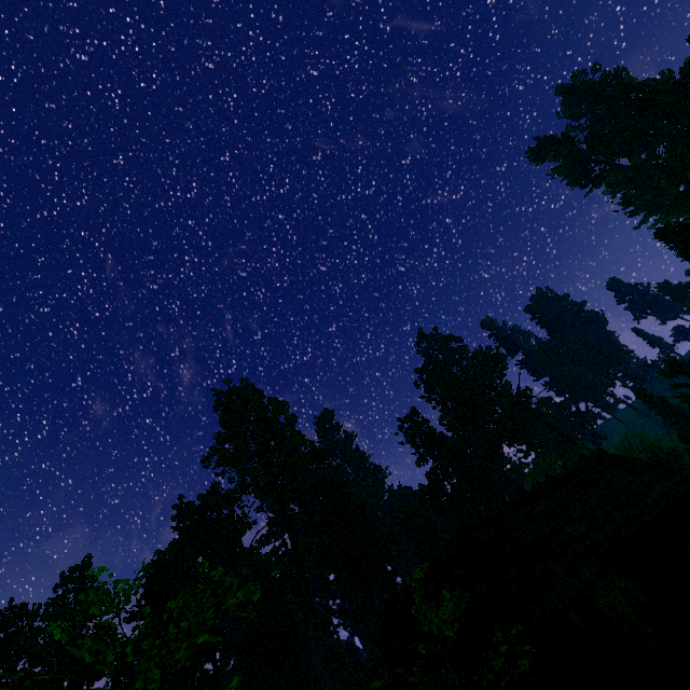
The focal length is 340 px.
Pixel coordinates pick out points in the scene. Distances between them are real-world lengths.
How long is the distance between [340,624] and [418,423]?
35427 millimetres

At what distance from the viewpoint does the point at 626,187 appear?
69.6 m

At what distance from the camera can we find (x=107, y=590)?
1335 centimetres

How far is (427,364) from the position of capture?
71500 mm

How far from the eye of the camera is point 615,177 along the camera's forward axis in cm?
6962

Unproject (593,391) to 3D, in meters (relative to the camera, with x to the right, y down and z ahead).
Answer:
(57.35, 10.82, 79.62)

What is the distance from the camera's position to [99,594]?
1371 cm

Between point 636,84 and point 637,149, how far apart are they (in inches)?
449

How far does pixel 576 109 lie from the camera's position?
7612 cm

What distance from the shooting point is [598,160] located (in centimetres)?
7738

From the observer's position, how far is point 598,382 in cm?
7838

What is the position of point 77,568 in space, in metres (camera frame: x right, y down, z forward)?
(-35.36, 29.52, 45.53)

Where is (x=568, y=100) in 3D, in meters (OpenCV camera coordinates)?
(49.61, -54.15, 76.50)

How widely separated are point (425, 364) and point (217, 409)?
1647 inches

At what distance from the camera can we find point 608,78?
68375 mm
